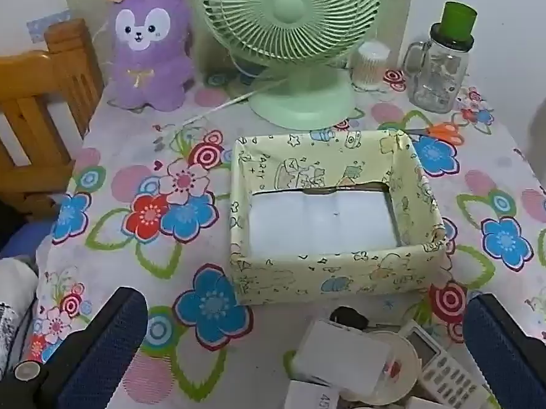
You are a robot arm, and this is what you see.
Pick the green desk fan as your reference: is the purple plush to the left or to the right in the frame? left
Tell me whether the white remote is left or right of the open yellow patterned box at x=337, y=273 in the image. right
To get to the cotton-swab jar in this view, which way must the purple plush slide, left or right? right
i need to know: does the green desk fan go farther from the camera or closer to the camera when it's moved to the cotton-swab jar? farther
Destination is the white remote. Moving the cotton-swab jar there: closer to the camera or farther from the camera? closer
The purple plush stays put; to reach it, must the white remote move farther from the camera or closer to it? farther
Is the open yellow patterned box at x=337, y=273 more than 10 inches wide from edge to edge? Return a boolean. false
